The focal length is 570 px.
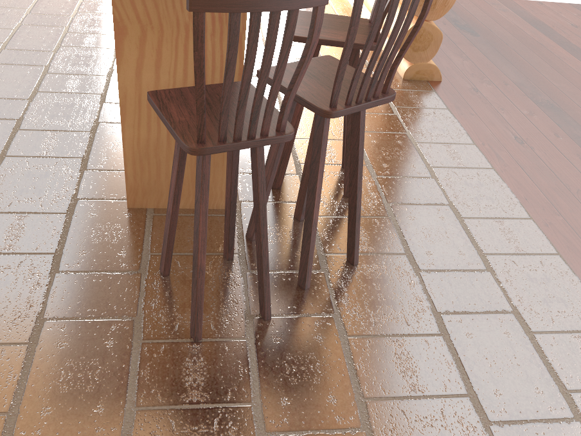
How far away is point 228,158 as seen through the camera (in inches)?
87.2

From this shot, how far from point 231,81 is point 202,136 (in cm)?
21

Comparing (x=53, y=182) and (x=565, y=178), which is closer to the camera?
(x=53, y=182)

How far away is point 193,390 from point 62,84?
267 centimetres

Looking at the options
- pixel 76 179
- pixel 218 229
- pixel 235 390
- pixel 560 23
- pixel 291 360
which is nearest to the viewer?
pixel 235 390

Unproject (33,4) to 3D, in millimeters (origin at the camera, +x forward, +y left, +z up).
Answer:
(5062, 2289, 1900)

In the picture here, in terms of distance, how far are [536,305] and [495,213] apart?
2.35 feet

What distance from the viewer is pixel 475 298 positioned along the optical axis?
2.59 meters

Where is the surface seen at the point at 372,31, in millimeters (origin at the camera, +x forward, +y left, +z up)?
(1862, -265, 602)

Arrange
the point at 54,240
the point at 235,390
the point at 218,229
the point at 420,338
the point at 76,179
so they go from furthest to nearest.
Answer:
the point at 76,179 > the point at 218,229 > the point at 54,240 > the point at 420,338 > the point at 235,390

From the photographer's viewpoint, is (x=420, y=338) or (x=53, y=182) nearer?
(x=420, y=338)

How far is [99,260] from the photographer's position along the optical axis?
251 centimetres

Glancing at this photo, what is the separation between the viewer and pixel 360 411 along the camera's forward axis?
2.04 metres

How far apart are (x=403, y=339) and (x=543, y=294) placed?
0.80 metres

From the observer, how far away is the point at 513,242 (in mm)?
2979

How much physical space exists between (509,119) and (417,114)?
0.69 meters

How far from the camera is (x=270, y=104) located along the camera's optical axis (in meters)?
1.74

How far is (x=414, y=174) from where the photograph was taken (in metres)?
3.42

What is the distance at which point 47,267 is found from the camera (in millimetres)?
2442

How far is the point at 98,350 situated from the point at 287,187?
142cm

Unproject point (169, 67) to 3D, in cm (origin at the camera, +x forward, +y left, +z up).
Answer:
(244, 52, 64)

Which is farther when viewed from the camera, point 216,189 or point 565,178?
point 565,178

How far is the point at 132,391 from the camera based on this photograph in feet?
6.54
